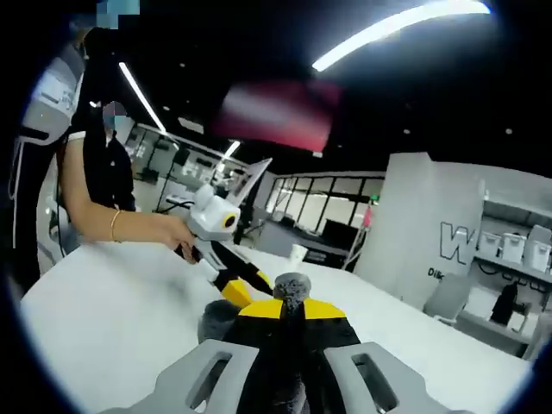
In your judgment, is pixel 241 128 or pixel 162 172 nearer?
pixel 241 128

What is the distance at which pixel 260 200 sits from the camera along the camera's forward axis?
5993 millimetres

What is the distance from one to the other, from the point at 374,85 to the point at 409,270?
236.1cm

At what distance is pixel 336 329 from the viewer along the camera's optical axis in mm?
70

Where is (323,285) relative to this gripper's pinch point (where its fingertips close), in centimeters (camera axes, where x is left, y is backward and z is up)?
(-12.7, -52.7, -21.1)

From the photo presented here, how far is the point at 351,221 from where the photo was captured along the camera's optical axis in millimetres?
3700

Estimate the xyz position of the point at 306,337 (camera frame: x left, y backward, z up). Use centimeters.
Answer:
(-0.9, -6.8, -5.5)

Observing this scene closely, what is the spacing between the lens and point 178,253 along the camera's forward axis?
0.276 metres

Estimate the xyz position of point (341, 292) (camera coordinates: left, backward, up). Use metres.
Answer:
(-0.208, -0.624, -0.293)

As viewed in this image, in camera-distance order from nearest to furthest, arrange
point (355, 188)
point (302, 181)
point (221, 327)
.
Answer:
point (221, 327)
point (355, 188)
point (302, 181)

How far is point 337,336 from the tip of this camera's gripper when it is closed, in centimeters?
6.4

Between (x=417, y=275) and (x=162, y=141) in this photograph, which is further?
(x=162, y=141)

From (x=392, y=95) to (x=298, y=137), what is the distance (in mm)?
1919

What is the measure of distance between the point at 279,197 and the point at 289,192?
442 millimetres

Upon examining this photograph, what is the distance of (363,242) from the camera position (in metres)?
2.533

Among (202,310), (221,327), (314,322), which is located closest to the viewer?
(314,322)

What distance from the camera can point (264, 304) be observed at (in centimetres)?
9.7

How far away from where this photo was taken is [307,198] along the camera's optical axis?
202.85 inches

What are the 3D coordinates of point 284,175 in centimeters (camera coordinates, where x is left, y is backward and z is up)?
(9.3, -628.9, 139.4)

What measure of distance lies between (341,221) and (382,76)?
3.062 metres

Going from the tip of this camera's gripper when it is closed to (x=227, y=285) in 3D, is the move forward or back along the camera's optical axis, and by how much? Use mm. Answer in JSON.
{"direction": "forward", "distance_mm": 90}

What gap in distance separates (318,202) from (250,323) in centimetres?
475.7

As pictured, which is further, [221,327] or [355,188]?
[355,188]

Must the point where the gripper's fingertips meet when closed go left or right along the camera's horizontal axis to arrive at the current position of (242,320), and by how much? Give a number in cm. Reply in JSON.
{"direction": "left", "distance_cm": 3.3}

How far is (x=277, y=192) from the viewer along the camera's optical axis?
6.136 m

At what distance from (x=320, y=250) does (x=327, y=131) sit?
2054mm

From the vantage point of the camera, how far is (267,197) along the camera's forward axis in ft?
20.038
